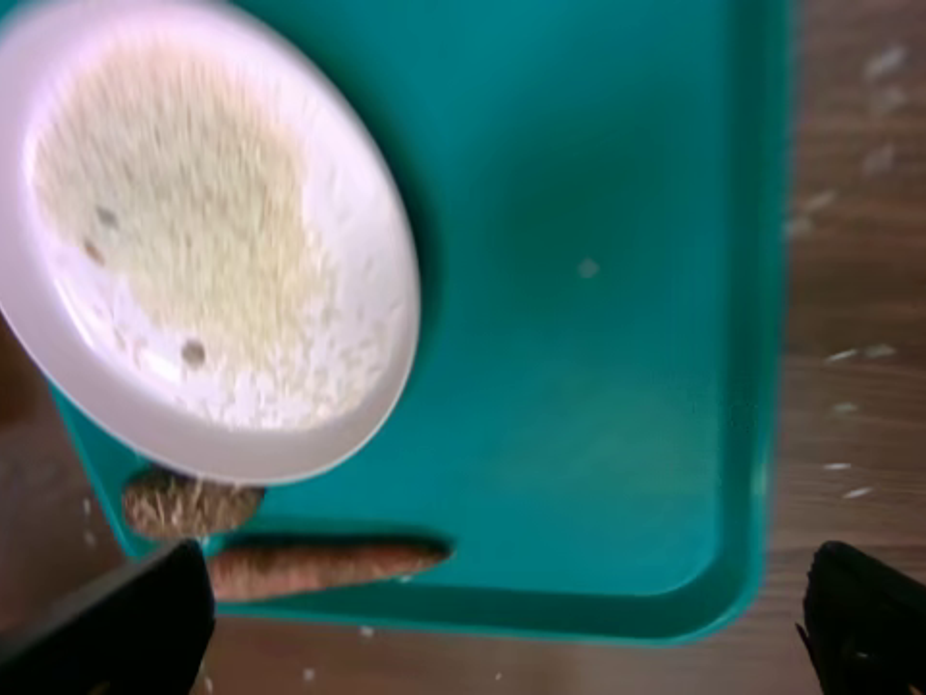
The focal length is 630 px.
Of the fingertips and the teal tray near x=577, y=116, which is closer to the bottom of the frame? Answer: the fingertips
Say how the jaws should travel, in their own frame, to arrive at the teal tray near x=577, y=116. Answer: 2.3 cm right / 5.4 cm up / 14.4 cm forward
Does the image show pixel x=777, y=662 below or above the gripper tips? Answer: below
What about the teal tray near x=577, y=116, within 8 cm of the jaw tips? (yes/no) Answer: no
